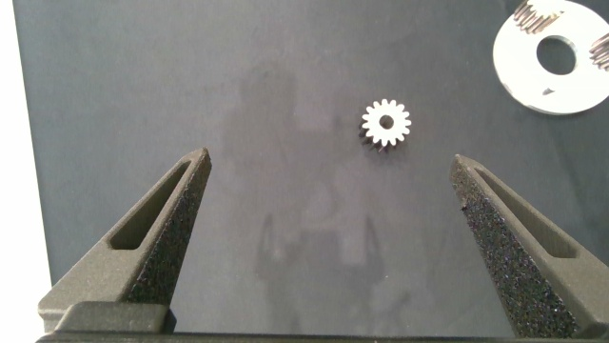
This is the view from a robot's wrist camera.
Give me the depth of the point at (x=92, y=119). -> The distance between the lens and the point at (x=92, y=119) is 35.8 cm.
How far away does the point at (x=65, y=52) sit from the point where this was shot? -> The distance between the lens and the point at (x=65, y=52) is 37.3 cm.
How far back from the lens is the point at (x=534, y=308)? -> From the lens, the point at (x=534, y=308) is about 7.7 cm away.
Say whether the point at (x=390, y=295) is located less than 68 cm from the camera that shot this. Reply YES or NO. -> YES
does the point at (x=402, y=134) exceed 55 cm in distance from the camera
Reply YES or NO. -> NO
